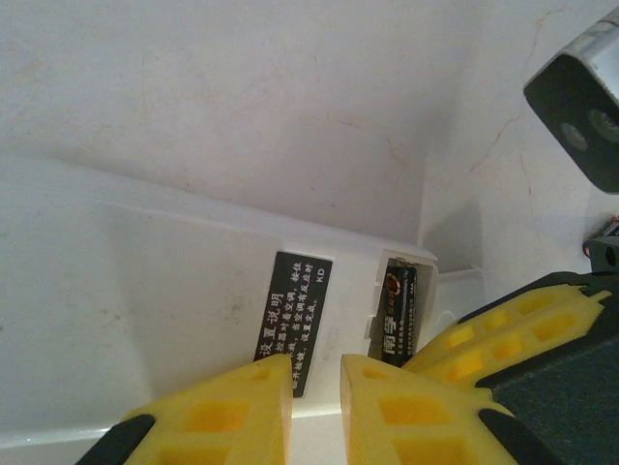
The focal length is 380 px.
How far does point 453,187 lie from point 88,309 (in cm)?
13.2

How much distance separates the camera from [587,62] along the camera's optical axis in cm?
8.7

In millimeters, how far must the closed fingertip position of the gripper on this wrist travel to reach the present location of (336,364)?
14

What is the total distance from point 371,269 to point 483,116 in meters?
0.09

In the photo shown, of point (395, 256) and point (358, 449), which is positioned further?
point (395, 256)

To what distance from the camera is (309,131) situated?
11.8 centimetres

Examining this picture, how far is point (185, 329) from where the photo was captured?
0.08 meters

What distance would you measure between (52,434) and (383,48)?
5.48 inches

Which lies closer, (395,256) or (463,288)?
(395,256)

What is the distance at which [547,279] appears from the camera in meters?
0.12

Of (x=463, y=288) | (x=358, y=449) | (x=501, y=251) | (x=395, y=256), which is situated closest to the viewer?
(x=358, y=449)

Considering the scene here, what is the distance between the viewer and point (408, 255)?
0.399 feet

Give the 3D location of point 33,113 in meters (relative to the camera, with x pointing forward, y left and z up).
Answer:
(0.083, 0.061, 0.026)

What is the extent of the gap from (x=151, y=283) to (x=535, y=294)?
11.0 cm

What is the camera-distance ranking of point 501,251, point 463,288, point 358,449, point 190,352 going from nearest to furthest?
1. point 358,449
2. point 190,352
3. point 463,288
4. point 501,251

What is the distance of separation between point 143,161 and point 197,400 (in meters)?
0.06

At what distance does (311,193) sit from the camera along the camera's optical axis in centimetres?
11.9

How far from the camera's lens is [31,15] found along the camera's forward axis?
0.267ft

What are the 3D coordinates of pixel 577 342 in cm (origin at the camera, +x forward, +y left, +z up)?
(8.3, -5.9, -2.4)

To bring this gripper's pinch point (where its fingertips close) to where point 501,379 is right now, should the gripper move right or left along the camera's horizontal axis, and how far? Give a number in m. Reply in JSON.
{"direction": "right", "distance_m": 0.042}

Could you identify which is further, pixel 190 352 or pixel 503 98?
pixel 503 98

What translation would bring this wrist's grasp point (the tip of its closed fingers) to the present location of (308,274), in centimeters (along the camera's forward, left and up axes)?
(0.6, 0.2, 2.4)

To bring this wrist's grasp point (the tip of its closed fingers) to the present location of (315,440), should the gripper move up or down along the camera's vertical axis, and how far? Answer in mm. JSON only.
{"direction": "down", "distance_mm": 35}

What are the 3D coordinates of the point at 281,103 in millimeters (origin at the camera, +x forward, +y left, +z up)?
(112, 8, 38)

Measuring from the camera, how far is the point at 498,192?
16.7 centimetres

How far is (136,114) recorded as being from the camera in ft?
0.30
